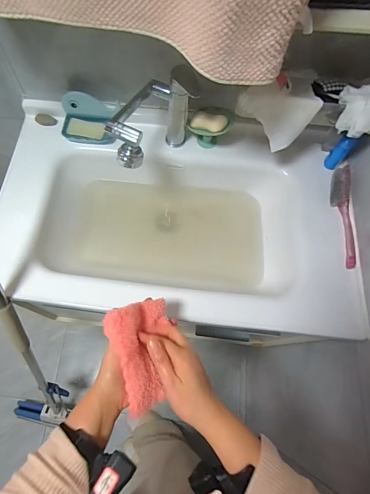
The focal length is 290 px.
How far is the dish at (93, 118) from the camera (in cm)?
72.9
